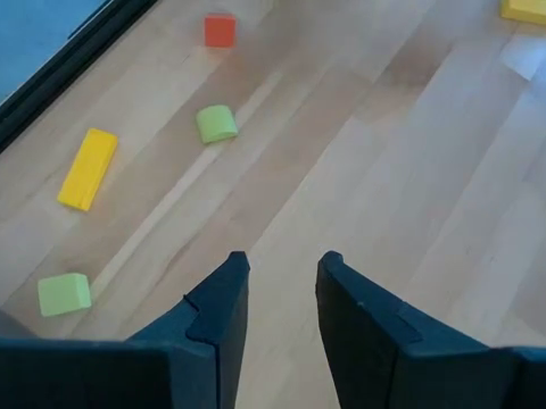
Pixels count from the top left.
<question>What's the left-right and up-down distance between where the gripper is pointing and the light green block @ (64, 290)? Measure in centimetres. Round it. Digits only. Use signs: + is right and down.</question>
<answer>[-16, 11]</answer>
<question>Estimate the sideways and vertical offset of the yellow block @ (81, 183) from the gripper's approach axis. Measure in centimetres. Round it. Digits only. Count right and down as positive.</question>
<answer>[-16, 4]</answer>
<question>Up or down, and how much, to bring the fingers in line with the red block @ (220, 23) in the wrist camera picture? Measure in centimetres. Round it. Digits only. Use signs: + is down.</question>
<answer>-11</answer>
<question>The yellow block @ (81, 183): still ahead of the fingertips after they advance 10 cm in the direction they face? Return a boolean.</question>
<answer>True</answer>
